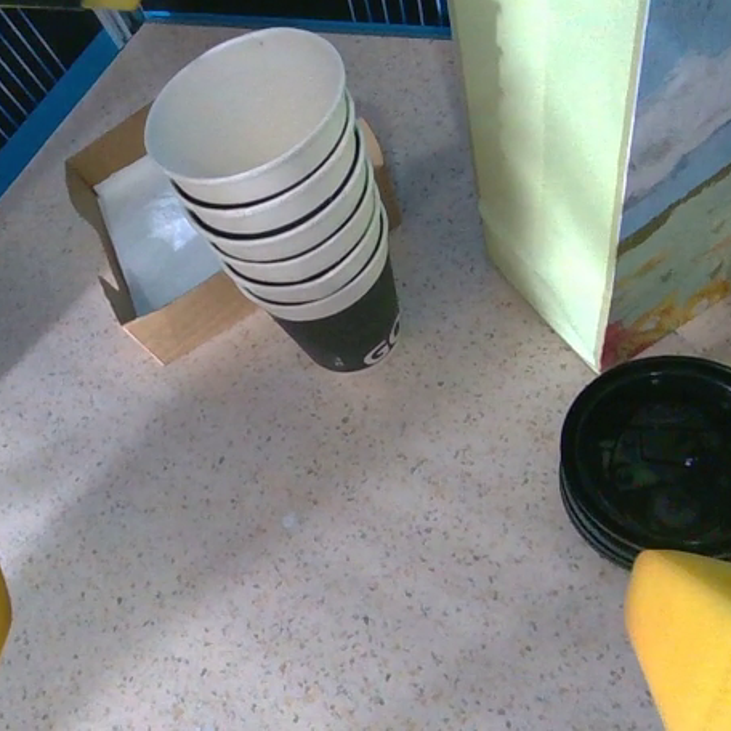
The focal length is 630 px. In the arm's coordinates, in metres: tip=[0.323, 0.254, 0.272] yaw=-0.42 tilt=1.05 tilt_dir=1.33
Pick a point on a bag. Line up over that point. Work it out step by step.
Bag: pixel (560, 122)
Spot straight below the gripper: (475, 697)
Error right in the image ≈ 0.076 m
Error up in the image ≈ 0.184 m
Image right, in the arm's axes = (cos(yaw), sin(yaw)) = (cos(-0.42), sin(-0.42)) = (0.913, -0.408)
Image up, in the arm's axes = (-sin(yaw), cos(yaw)) = (0.408, 0.913)
Move = error right × image right + error up × image up = 0.076 × (0.913, -0.408) + 0.184 × (0.408, 0.913) = (0.144, 0.137) m
Goal = tip + move = (0.323, 0.254) + (0.144, 0.137) = (0.467, 0.391) m
Length of the move = √(0.144² + 0.137²) = 0.199 m
Lined up before moving (within 0.02 m)? 0.199 ≥ 0.02, so no
